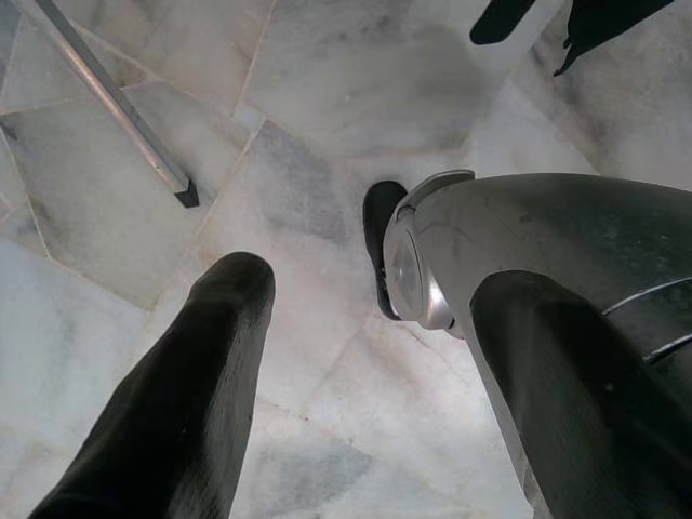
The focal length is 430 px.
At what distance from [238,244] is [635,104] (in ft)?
1.846

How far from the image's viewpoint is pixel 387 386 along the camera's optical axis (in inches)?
24.96

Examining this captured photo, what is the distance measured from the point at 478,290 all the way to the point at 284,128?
51.7 centimetres

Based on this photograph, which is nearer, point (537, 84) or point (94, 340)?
point (537, 84)

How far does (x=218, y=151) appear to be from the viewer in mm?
583

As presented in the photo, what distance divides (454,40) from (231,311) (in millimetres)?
587

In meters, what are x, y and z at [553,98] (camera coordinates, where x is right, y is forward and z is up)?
(0.275, 0.567, 0.216)

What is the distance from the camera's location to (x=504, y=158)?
58.1cm

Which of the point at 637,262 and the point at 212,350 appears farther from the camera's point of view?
the point at 637,262

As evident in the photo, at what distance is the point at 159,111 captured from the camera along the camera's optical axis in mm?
575

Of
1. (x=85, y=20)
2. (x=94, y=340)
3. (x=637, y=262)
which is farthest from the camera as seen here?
(x=94, y=340)

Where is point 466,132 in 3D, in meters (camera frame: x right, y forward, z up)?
(0.162, 0.575, 0.173)

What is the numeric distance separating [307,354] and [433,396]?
19.3cm

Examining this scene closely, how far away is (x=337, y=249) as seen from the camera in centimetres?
60.3

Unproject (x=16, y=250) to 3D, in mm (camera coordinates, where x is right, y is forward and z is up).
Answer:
(-464, 613, 18)

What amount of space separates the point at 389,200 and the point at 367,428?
0.338 metres

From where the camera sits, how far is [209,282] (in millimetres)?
84

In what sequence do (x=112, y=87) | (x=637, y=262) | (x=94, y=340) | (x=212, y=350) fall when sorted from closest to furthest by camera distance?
(x=212, y=350) → (x=637, y=262) → (x=112, y=87) → (x=94, y=340)

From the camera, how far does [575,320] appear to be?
0.072m

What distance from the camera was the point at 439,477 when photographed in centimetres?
65.8

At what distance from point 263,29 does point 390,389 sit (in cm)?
52.1

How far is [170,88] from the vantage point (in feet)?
1.868

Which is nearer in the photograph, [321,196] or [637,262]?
[637,262]
